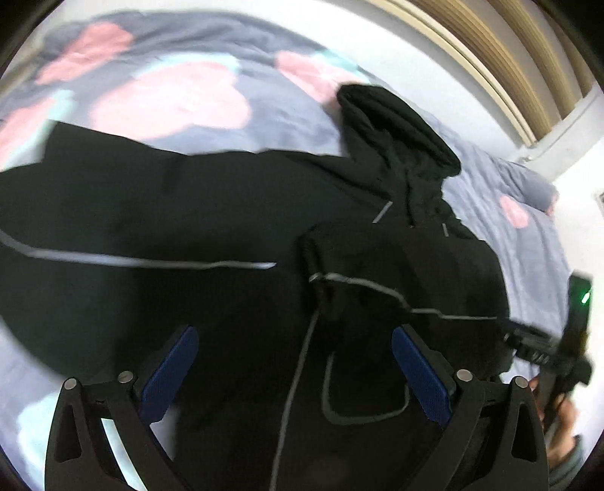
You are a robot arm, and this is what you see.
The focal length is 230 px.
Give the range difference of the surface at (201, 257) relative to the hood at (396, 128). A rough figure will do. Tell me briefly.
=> Looks like -16 cm.
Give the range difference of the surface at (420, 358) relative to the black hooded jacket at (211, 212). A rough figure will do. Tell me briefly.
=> Looks like -9 cm.
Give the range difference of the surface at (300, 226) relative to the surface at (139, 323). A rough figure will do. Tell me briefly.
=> Looks like 8 cm.
